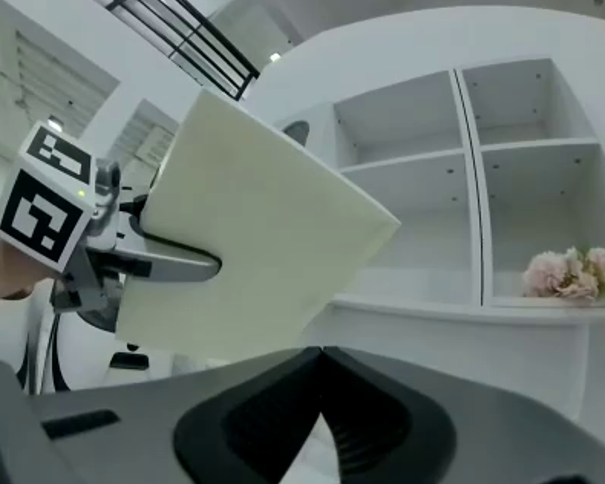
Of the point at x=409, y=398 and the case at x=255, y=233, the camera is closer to the point at x=409, y=398.
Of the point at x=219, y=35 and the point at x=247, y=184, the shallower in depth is the point at x=247, y=184.
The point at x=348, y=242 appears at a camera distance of 246 millimetres.
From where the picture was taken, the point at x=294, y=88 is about 1511 millimetres away.
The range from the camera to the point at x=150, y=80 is 1426 millimetres.
